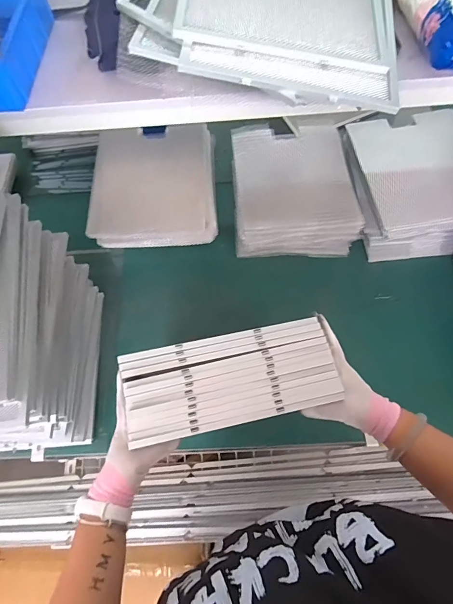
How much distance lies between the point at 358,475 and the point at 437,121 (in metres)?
0.882

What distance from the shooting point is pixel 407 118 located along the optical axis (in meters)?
0.930

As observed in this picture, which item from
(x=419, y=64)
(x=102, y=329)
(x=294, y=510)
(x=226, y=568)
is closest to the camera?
(x=226, y=568)

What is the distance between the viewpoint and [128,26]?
491 millimetres

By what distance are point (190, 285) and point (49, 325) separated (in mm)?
405

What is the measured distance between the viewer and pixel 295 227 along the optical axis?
0.882m

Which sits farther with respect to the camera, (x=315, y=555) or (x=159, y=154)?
(x=159, y=154)

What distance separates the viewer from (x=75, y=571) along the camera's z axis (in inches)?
16.12

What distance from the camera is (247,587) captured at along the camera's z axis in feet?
0.868

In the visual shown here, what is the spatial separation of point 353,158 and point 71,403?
0.863 metres

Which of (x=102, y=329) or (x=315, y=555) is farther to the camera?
(x=102, y=329)

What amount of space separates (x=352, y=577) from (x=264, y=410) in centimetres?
21.4

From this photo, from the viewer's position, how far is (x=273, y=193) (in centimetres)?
89.3

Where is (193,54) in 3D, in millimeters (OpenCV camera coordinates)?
(-40, -304, 453)

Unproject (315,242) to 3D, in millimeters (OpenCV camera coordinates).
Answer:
(219, -147, 904)

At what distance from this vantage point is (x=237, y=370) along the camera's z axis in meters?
0.492

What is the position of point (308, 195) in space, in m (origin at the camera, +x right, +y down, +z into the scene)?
(0.199, -0.259, 0.900)

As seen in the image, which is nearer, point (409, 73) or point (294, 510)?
point (294, 510)

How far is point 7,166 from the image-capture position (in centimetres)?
100.1

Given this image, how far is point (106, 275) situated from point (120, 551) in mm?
638

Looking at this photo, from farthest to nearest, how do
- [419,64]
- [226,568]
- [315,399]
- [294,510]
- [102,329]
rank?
1. [102,329]
2. [419,64]
3. [315,399]
4. [294,510]
5. [226,568]

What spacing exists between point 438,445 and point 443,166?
2.563ft

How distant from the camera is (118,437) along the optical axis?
0.485 metres
